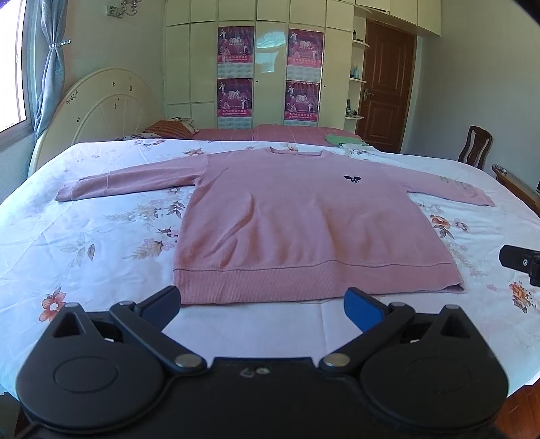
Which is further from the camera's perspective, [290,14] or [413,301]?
[290,14]

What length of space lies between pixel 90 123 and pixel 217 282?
1391 millimetres

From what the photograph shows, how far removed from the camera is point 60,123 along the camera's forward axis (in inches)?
33.09

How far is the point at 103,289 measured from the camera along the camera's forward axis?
10.83 inches

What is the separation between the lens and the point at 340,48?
2.107 meters

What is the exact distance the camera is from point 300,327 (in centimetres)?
25.7

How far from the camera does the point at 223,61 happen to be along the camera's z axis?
2.169 metres

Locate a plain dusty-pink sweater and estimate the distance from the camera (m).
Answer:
(303,222), 0.421 m

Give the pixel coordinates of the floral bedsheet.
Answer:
(84,243)

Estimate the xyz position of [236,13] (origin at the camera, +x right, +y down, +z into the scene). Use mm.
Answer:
(-277, -2193, 1846)

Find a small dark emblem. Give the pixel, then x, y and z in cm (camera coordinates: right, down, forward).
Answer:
(352, 178), at (21.9, -12.7, 59.4)

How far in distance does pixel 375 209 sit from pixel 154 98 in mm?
2278

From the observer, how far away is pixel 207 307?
27.4cm

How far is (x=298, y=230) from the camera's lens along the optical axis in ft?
1.319

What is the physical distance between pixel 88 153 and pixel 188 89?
6.834 ft

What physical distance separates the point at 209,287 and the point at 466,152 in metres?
2.961

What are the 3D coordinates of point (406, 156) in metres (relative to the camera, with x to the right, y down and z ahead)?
(0.530, -0.272, 0.801)

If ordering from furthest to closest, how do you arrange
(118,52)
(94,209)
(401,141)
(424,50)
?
(401,141) > (424,50) > (118,52) > (94,209)

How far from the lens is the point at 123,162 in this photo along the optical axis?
0.629m

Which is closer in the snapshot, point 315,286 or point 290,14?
point 315,286
